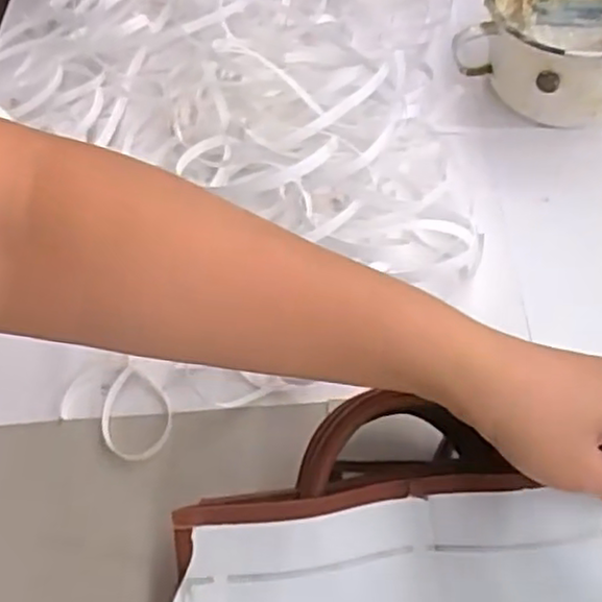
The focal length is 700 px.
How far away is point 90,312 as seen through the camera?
292mm

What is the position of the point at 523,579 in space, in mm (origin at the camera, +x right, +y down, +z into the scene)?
(103, 128, 331)

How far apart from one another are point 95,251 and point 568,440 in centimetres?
20.6

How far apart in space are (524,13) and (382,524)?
44.5 cm

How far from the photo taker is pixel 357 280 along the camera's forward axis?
0.289 meters

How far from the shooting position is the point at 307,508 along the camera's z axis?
1.121ft

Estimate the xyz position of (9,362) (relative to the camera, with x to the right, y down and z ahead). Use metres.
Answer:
(-0.199, 0.040, 0.513)

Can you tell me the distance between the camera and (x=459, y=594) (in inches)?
13.42

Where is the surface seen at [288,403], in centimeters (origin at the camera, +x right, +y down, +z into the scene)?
(-0.7, 6.6, 47.3)

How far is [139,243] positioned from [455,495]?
0.190 meters

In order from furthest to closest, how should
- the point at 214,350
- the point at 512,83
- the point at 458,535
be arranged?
1. the point at 512,83
2. the point at 458,535
3. the point at 214,350

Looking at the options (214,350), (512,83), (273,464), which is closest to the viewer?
(214,350)

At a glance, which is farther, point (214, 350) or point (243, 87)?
point (243, 87)

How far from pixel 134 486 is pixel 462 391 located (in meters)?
0.250

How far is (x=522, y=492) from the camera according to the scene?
1.086 feet

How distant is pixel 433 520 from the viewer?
0.345 m

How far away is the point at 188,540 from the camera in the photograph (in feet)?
1.159

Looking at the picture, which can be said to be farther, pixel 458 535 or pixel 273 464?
pixel 273 464

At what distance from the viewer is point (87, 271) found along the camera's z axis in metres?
0.277

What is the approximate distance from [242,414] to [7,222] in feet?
0.804

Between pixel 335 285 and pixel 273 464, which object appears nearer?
pixel 335 285

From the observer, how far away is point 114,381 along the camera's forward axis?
0.500 meters

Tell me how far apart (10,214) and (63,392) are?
26.9 cm
